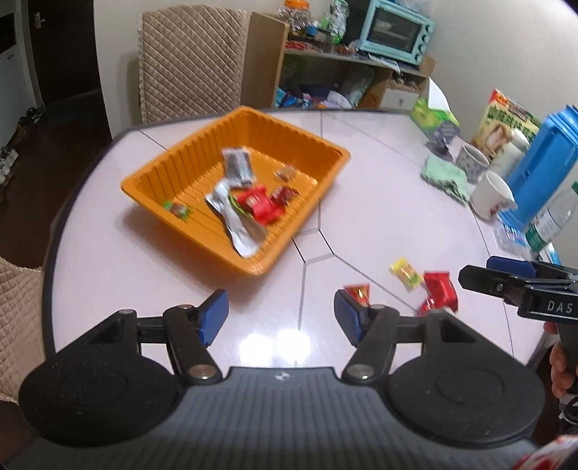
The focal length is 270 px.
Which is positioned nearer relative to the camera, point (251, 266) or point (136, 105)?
point (251, 266)

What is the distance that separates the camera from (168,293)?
0.29 m

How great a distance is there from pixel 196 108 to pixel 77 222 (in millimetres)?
888

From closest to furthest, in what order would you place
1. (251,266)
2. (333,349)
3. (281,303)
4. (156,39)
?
1. (251,266)
2. (333,349)
3. (281,303)
4. (156,39)

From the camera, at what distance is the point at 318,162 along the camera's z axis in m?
0.43

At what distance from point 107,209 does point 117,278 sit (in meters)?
0.13

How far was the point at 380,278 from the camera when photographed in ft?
1.15

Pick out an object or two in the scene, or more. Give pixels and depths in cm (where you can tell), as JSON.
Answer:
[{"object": "teal oven", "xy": [397, 30], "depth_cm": 98.7}, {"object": "green cloth", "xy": [446, 177], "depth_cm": 50.9}, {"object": "larger red packet", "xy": [438, 291], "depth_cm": 32.0}, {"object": "silver wrapper", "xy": [237, 220], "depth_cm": 33.9}, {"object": "blue container", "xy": [542, 169]}, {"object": "small red packet", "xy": [359, 293]}]

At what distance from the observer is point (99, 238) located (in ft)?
1.02

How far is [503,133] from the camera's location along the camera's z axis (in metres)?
0.54

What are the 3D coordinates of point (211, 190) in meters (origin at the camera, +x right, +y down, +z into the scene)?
(-0.108, -0.057, 0.396)

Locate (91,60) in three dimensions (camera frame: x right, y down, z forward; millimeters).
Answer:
(-1819, -1600, 1696)

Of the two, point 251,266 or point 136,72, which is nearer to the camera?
point 251,266

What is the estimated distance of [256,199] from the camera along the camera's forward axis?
36.1cm

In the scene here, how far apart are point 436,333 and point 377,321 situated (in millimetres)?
22

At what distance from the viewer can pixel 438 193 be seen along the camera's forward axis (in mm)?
504

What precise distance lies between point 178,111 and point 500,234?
1201 mm

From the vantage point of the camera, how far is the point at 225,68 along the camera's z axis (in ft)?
3.15
